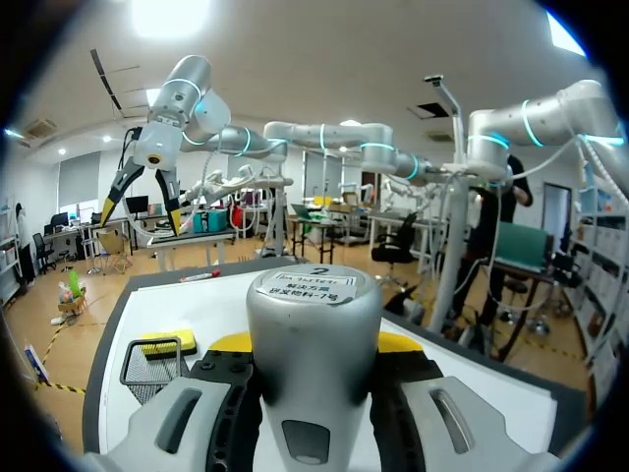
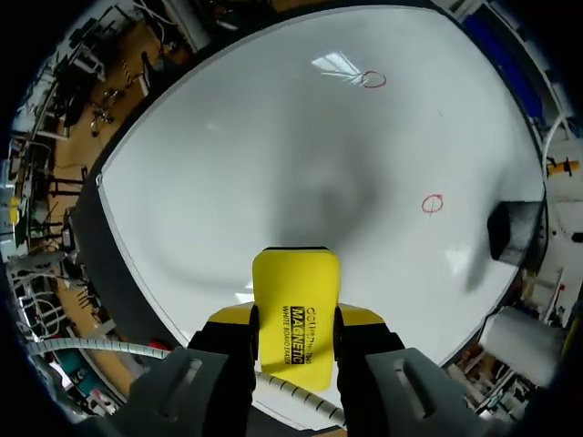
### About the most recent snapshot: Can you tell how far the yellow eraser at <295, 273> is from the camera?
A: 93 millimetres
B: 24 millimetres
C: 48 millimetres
A

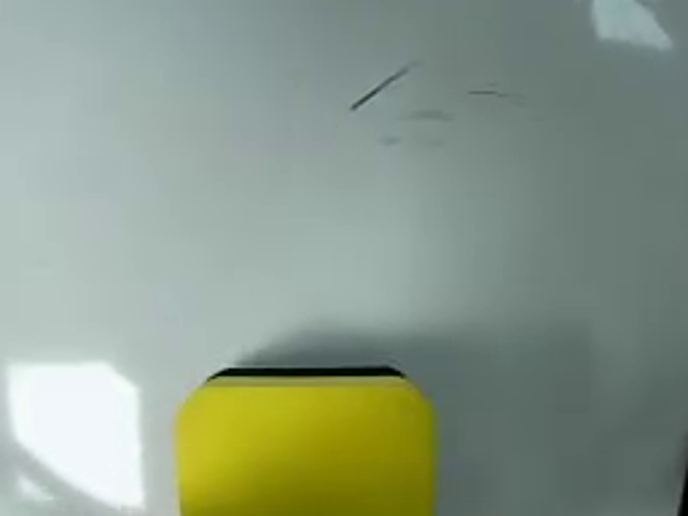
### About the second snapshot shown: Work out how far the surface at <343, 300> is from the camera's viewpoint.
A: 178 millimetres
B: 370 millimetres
A

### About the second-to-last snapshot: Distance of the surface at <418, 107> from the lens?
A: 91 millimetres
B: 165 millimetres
B

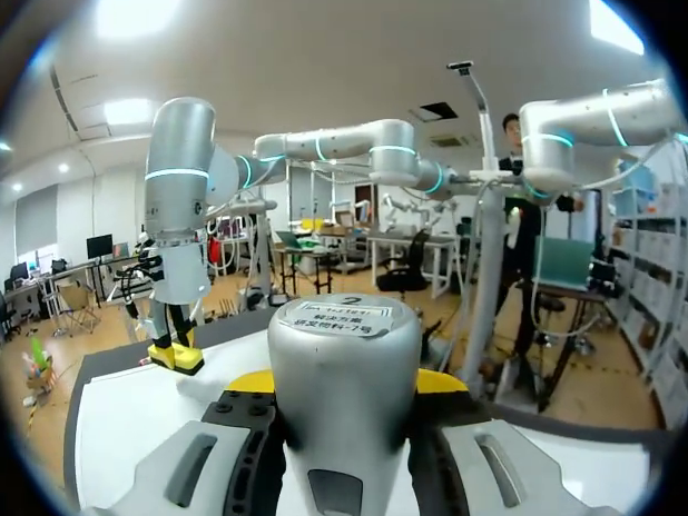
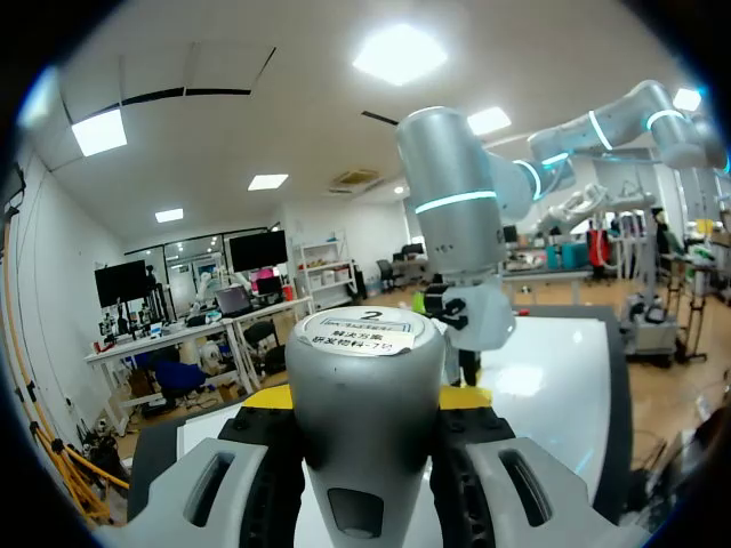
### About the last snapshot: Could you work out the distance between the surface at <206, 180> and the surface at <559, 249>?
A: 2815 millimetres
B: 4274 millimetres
B

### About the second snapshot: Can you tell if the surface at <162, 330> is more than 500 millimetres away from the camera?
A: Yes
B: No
B

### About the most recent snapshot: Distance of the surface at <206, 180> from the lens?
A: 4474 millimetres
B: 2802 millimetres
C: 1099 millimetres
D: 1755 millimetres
B

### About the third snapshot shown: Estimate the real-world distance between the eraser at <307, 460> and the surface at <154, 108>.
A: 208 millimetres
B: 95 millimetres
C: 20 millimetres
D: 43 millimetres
B

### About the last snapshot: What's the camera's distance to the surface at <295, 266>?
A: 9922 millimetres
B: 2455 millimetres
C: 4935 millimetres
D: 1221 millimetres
C

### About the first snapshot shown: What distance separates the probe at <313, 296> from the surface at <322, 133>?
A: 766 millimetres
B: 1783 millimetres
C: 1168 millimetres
A

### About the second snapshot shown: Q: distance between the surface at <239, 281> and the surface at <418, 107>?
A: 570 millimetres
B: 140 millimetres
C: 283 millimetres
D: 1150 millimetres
C

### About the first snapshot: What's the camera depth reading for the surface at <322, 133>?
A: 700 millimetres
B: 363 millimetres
A

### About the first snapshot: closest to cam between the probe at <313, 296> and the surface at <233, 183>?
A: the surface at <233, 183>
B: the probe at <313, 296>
B

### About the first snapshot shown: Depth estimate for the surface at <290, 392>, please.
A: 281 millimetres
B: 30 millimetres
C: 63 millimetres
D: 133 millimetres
C

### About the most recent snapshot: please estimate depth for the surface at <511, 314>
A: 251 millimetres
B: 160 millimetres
A

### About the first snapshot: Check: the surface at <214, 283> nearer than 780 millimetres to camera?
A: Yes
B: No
A

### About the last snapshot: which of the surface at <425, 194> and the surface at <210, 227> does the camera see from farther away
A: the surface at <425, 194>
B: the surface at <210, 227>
B

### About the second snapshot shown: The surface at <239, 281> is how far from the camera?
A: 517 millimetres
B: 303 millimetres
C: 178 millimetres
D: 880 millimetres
C

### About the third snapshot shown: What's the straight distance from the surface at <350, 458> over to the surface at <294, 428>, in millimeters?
11 millimetres

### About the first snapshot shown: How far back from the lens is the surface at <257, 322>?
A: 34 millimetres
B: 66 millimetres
B

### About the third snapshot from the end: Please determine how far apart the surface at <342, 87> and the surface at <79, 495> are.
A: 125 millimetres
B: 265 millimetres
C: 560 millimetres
A

